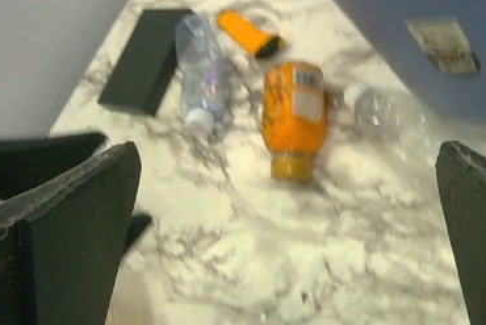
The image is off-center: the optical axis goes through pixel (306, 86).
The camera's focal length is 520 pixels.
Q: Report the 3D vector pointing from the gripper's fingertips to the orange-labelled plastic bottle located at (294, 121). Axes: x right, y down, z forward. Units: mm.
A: (-5, 14, 350)
